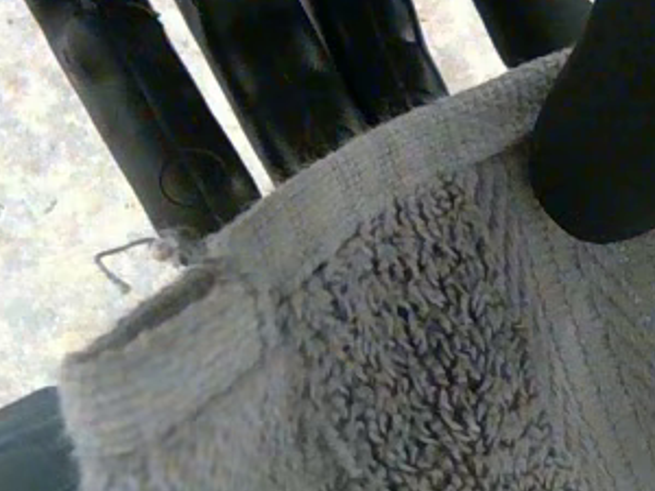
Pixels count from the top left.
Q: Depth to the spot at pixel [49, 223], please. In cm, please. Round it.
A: About 57 centimeters from the camera.
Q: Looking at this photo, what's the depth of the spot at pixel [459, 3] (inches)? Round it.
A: 25 inches from the camera.
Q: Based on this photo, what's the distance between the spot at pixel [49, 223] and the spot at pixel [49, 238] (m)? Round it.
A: Around 0.01 meters, point to point.
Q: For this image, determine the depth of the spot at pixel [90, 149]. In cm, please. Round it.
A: I'd say 57 centimeters.
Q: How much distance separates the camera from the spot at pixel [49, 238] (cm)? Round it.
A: It's roughly 58 centimeters from the lens.
